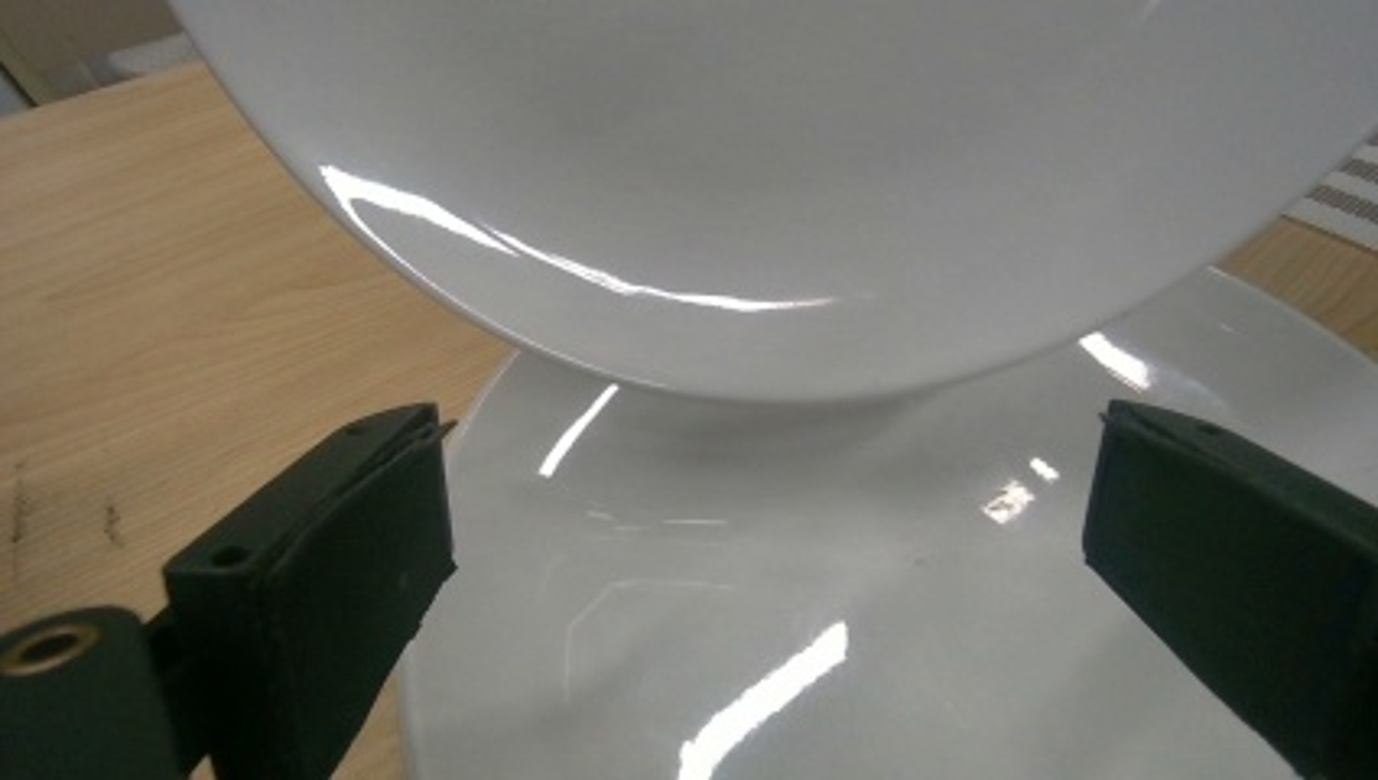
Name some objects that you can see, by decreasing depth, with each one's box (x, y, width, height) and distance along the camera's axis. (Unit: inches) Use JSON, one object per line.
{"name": "white plate", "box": [403, 273, 975, 507], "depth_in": 5.6}
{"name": "white plate", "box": [176, 0, 1202, 400], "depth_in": 5.2}

